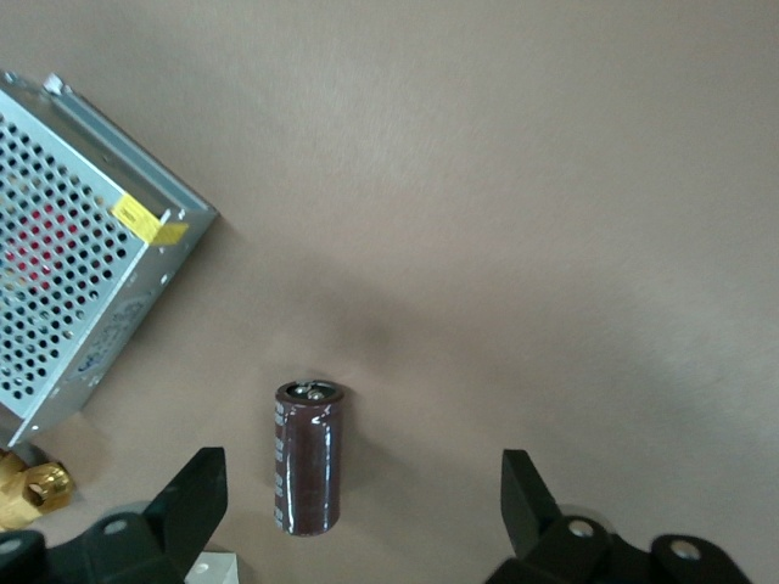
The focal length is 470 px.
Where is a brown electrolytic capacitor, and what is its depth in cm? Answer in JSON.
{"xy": [307, 459], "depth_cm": 19.8}
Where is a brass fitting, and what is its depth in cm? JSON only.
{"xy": [32, 488], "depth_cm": 23.1}
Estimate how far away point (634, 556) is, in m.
0.10
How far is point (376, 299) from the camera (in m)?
0.21
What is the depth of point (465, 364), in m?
0.21
